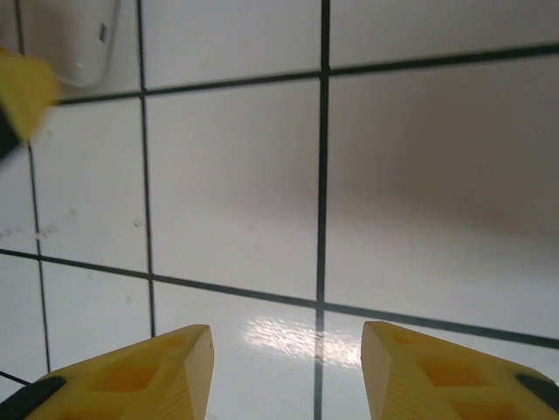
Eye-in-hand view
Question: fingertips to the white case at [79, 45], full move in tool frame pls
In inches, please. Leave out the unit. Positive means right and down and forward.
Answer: (-4.6, -2.8, 5.9)

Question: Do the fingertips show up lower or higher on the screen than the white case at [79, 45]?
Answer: Lower

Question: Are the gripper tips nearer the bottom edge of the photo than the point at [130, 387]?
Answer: No

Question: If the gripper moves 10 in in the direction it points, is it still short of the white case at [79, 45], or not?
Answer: No

